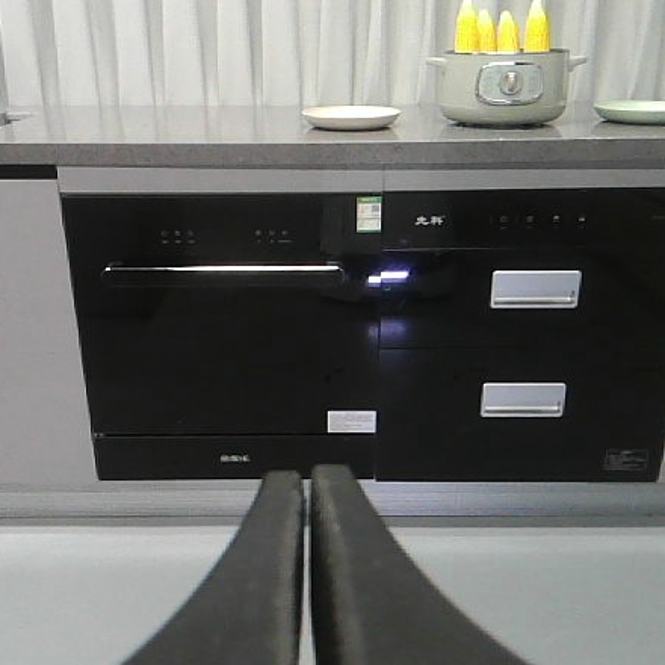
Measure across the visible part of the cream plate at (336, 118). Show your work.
Real size: about 17.9 cm
Endpoints: (304, 118), (398, 118)
Size in pixels = 398 - 304 = 94 px
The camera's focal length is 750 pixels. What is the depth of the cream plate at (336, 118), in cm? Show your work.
Depth = focal length * real size / size in pixels = 750 * 17.9 / 94 = 142.8 cm
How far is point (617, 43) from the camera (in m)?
1.809
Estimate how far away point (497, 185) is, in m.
1.330
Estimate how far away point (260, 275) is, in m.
1.383
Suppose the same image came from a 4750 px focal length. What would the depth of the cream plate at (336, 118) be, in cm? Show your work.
Depth = focal length * real size / size in pixels = 4750 * 17.9 / 94 = 904.5 cm
